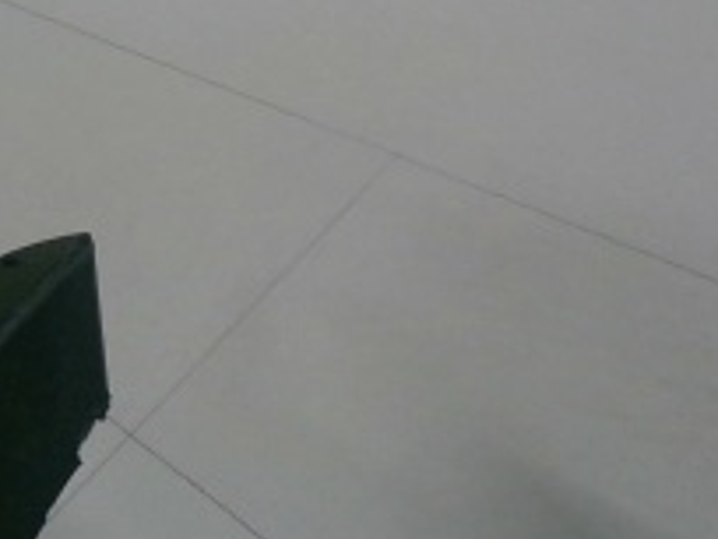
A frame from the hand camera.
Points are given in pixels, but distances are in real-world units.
Determine the distance from the point at [434, 68] to the point at [156, 452]. Roughly is fine. Tell me briefly.
Roughly 13 cm.

Say whether the point at [12, 54] sits closer to the lens than the point at [156, 452] does.
No.

Say the depth of the point at [434, 68]. Roughly is fine. Tell me briefly.
About 22 cm.

